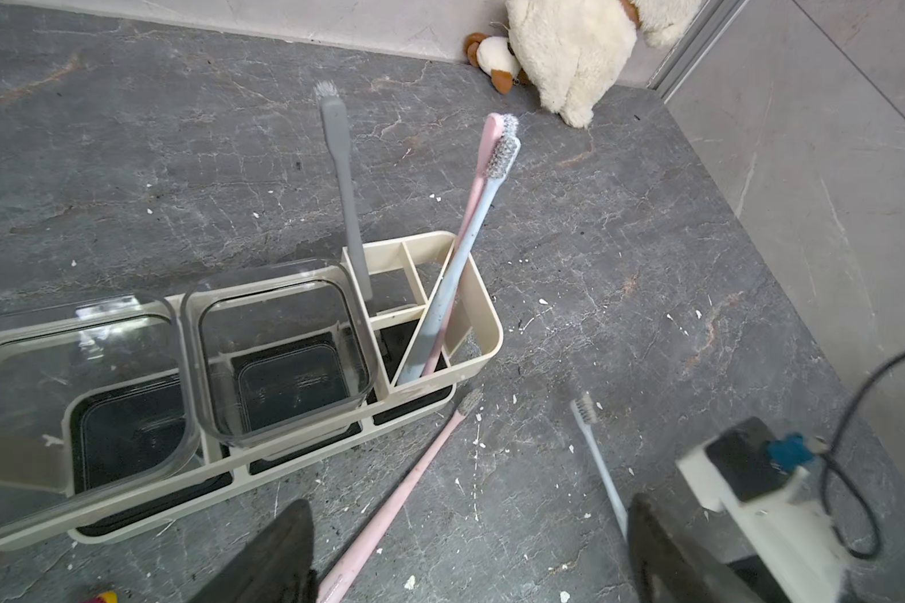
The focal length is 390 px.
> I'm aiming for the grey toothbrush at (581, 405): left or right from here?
Right.
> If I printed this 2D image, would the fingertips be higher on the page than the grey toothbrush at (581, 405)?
No.
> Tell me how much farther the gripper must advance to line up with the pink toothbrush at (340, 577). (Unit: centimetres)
Around 7.8 centimetres.
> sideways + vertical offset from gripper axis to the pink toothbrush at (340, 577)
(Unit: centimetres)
Left: 8.0 centimetres / down: 15.6 centimetres.
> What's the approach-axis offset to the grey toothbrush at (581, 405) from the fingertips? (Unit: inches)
Around 8.3 inches.
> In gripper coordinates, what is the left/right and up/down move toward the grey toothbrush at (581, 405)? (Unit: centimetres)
Right: 10.0 centimetres / down: 14.5 centimetres.
